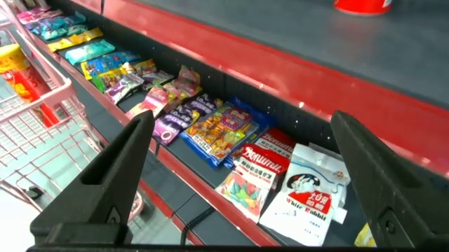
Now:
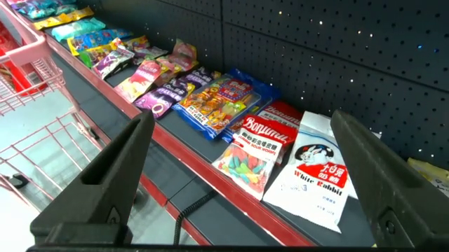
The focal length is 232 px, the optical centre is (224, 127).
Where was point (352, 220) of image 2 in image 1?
[334, 240]
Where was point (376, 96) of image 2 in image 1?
hidden
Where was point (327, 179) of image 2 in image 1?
[314, 206]
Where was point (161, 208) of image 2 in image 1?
[167, 219]
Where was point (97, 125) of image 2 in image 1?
[106, 139]
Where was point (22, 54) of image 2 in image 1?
[53, 97]
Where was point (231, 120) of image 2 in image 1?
[232, 149]
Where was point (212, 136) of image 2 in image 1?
[216, 163]
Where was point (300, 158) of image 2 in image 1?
[291, 186]
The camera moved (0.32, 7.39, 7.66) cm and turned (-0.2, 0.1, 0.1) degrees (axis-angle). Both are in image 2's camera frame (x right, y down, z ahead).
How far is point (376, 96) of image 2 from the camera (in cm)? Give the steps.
Match in image 1: hidden, so can't triangulate
Depth ≈ 48.3 cm
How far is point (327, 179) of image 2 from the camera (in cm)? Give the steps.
Match in image 1: (314, 206)
Lens distortion: small
Corrected for the turn = (314, 206) rotated by (0.2, -0.1, -0.1) degrees = (314, 205)
Parallax in y = 205 - 179 = 26 px
Pixels from centre = 205 - 127 = 78 px
Depth = (focal length * move down - pixels from centre * move ahead) / parallax = (232 * 7.39 - 78 * 7.66) / 26 = (1714.48 - 597.48) / 26 = 1117 / 26 = 43.0 cm
